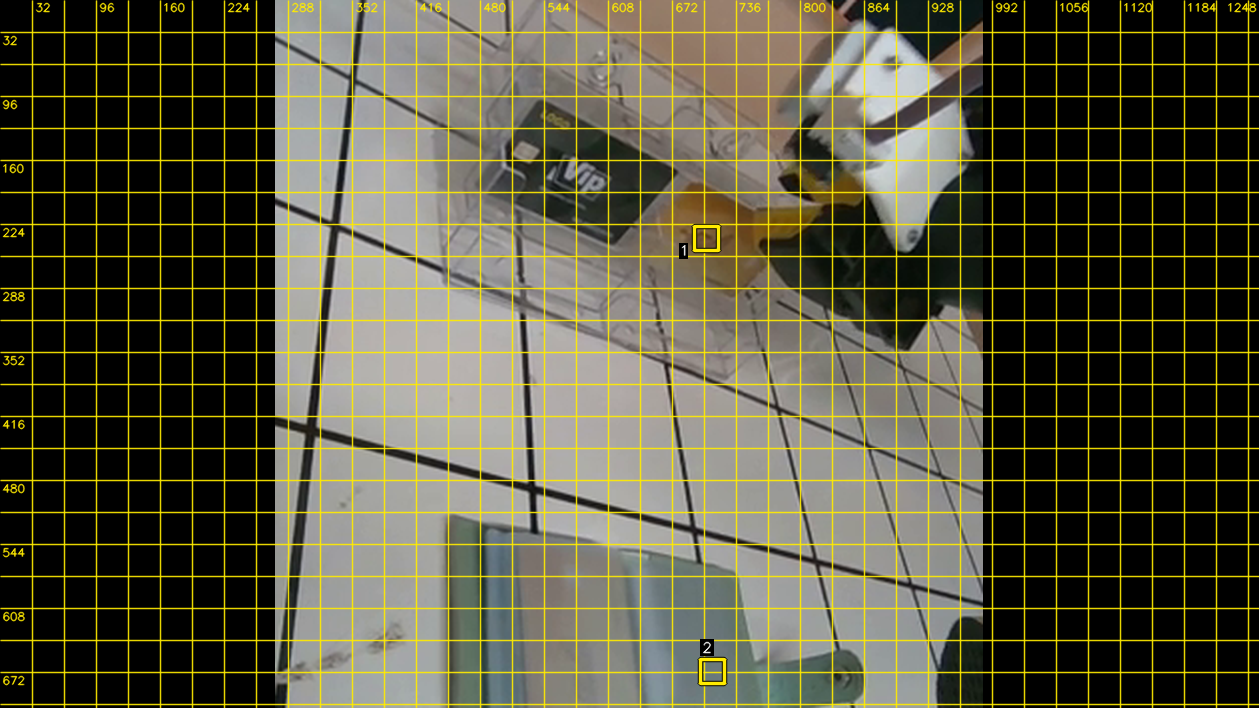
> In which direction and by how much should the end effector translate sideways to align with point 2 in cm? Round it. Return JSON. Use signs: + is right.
{"right_cm": 7}
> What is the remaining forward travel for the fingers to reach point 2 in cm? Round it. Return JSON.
{"result_cm": 18}
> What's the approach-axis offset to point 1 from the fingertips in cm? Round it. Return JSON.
{"result_cm": 35}
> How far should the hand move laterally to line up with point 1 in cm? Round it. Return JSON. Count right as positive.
{"right_cm": 8}
